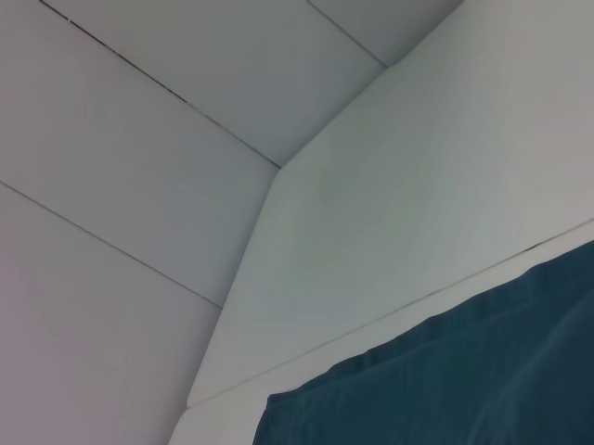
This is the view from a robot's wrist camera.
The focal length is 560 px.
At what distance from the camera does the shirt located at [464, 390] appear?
about 426mm
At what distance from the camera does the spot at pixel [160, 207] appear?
about 1115mm
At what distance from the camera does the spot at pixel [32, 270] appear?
about 941mm
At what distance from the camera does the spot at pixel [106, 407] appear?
about 931mm
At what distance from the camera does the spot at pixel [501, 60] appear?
about 679mm
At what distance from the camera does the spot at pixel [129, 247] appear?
about 1050mm
